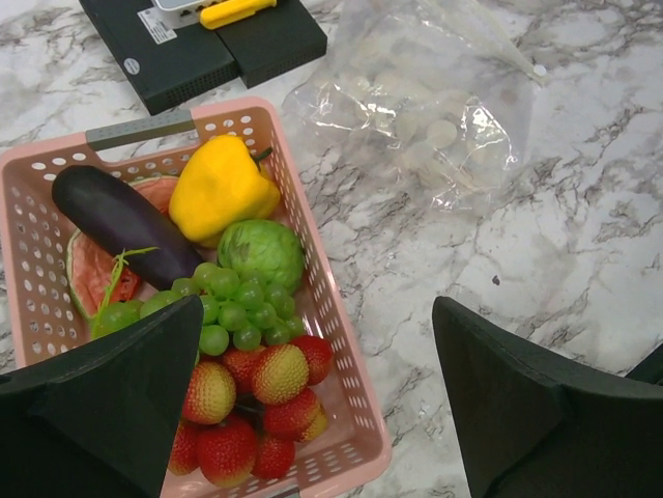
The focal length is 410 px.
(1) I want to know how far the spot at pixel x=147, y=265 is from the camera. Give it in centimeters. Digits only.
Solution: 30.7
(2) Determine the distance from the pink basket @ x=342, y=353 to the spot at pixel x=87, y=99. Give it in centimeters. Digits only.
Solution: 36.0
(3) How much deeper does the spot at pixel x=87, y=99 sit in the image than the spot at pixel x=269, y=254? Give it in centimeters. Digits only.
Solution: 10.7
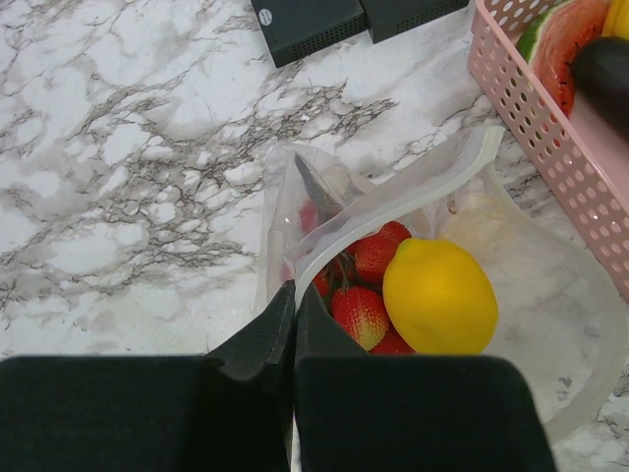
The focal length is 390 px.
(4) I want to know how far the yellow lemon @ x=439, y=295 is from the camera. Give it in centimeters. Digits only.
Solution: 22.2
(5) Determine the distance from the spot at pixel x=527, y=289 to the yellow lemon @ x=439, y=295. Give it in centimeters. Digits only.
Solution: 15.1
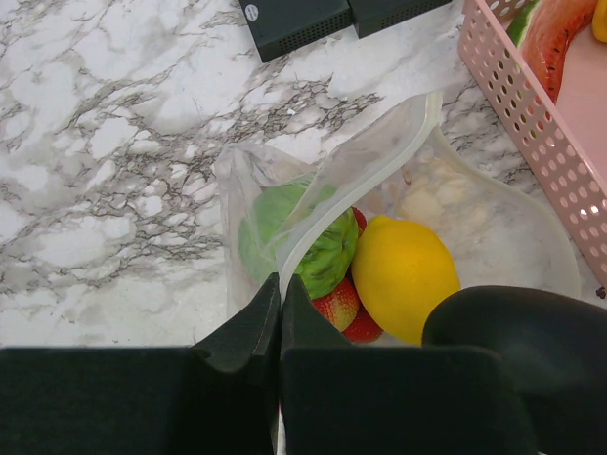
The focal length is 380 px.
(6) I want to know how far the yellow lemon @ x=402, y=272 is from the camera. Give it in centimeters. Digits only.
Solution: 22.9
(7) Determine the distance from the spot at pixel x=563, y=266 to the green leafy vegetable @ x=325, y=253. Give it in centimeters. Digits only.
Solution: 24.2
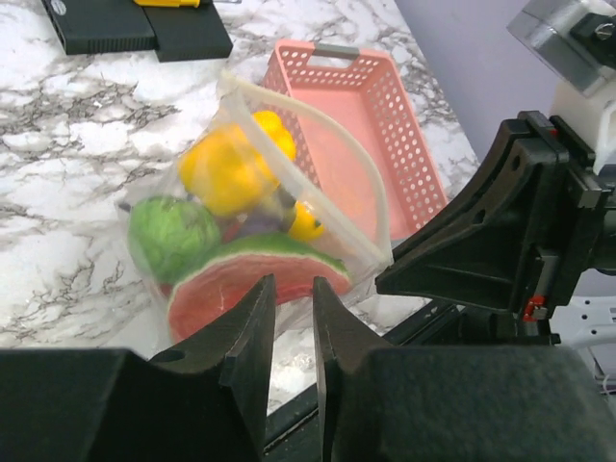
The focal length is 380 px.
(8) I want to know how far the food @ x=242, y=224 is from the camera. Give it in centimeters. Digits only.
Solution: 26.4
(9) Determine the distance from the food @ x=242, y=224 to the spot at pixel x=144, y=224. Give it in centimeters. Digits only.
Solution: 7.9
